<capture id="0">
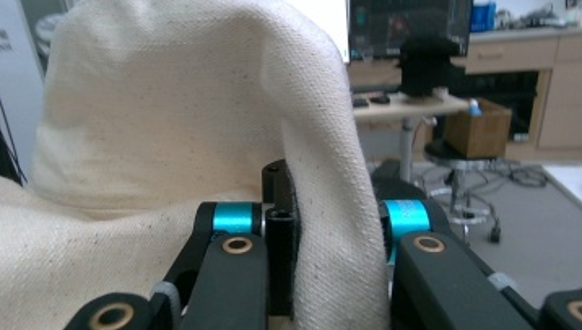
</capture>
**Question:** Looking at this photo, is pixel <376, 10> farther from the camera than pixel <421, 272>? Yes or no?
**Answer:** yes

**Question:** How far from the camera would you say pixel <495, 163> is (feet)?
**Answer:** roughly 4.7 ft

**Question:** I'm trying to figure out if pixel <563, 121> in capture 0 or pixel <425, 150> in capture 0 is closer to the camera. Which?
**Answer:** pixel <425, 150> in capture 0

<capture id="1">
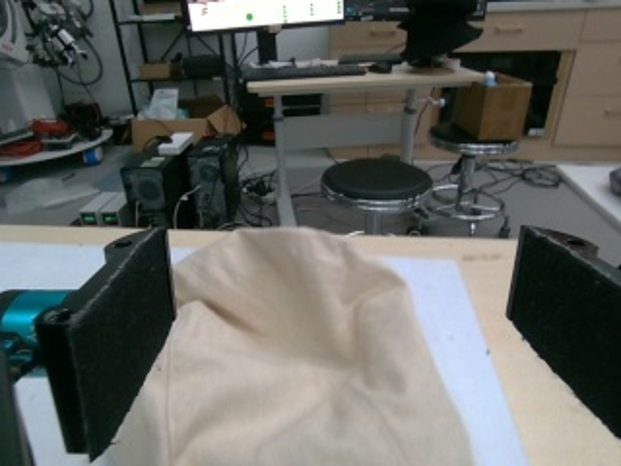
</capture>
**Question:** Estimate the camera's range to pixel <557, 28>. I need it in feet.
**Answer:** roughly 7.1 ft

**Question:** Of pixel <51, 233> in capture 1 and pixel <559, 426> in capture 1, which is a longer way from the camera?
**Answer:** pixel <51, 233> in capture 1

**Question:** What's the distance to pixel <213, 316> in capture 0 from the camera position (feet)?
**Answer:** roughly 0.2 ft

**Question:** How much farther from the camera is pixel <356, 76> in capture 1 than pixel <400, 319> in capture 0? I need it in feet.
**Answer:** 4.5 ft

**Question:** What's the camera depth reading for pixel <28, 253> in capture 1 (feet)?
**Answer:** roughly 1.5 ft

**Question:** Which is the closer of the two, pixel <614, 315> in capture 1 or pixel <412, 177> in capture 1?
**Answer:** pixel <614, 315> in capture 1

